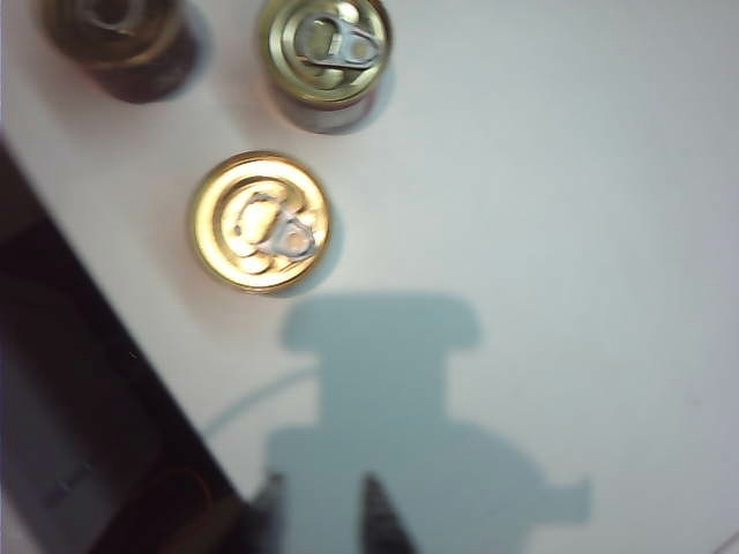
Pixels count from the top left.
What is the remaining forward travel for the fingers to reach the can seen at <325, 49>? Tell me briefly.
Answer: Still 16.3 centimeters.
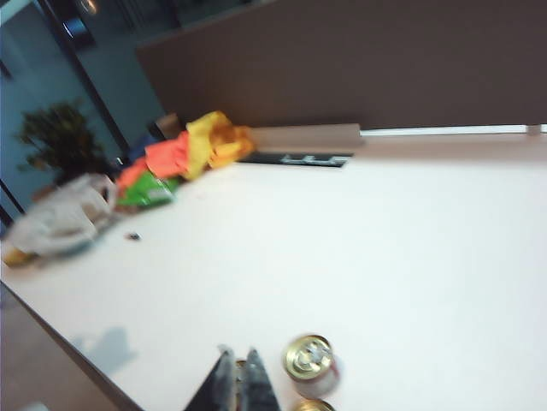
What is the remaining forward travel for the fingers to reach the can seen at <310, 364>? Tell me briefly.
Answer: Still 19.7 centimeters.
